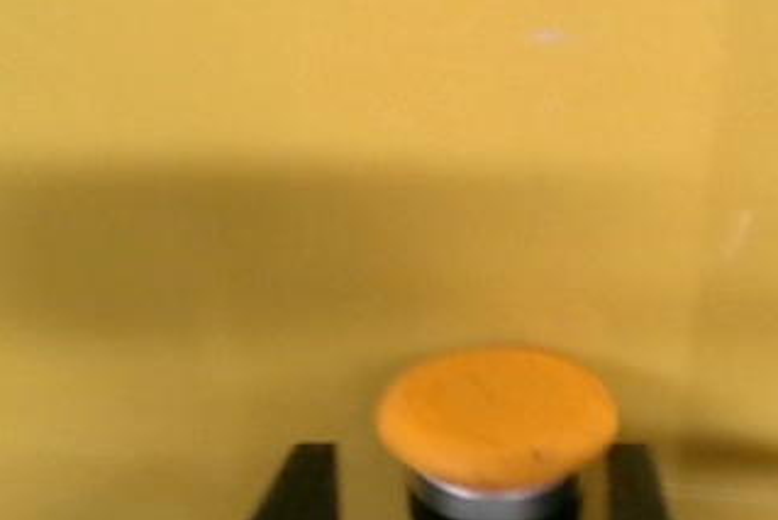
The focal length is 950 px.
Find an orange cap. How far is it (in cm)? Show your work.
Pixel: (496, 421)
Edges: (376, 421), (618, 421)
Span in pixels = 618 - 376 = 242 px
Physical span ~ 3.9 cm
Depth = focal length * physical span / span in pixels = 950 * 3.9 / 242 = 15.3 cm
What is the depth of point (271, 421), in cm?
18.1
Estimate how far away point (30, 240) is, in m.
0.176
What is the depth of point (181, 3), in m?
0.166
